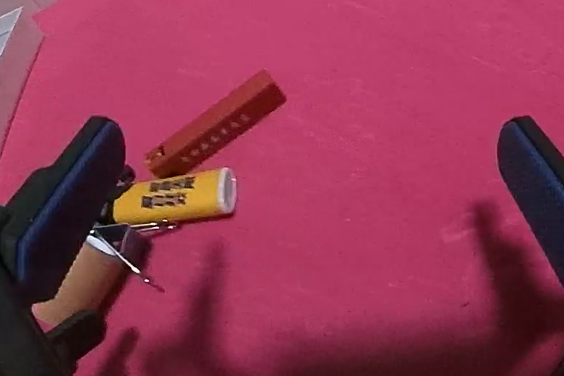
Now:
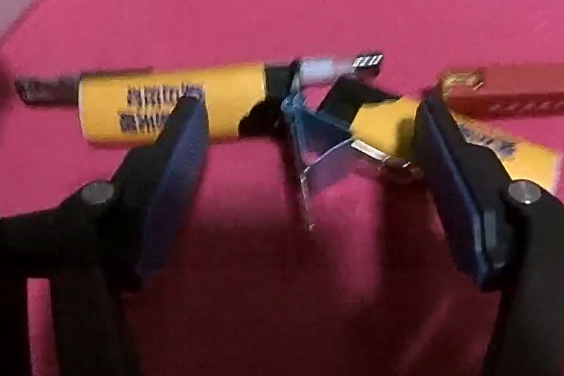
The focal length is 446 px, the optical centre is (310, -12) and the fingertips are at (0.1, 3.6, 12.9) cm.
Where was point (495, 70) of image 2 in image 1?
[173, 138]
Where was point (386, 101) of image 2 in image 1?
[125, 191]
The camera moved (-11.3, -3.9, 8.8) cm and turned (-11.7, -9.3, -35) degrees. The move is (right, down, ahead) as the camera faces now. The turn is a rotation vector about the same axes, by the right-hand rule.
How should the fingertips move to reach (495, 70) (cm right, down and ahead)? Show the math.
Match in image 1: (173, 138)
Lens distortion: too large to triangulate
Depth ~ 13.7 cm
Right of the camera ~ 6.1 cm
Down from the camera ~ 2.7 cm
From the fingertips = (right, down, depth) - fingertips = (6.1, 2.7, 13.7) - (0.1, 3.6, 12.9) = (6.0, -0.9, 0.8) cm
Between the fingers? no
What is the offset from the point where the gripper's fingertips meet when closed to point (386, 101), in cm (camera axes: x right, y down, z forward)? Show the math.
Match in image 1: (125, 191)
Lens distortion: too large to triangulate
Depth ~ 13.7 cm
Right of the camera = (x - centre x) * depth / focal length = (386 - 310) * 13.7 / 446 = 2.3 cm
Down from the camera = (y - centre y) * depth / focal length = (101 - (-12)) * 13.7 / 446 = 3.5 cm
From the fingertips = (right, down, depth) - fingertips = (2.3, 3.5, 13.7) - (0.1, 3.6, 12.9) = (2.2, -0.1, 0.8) cm
Between the fingers? maybe
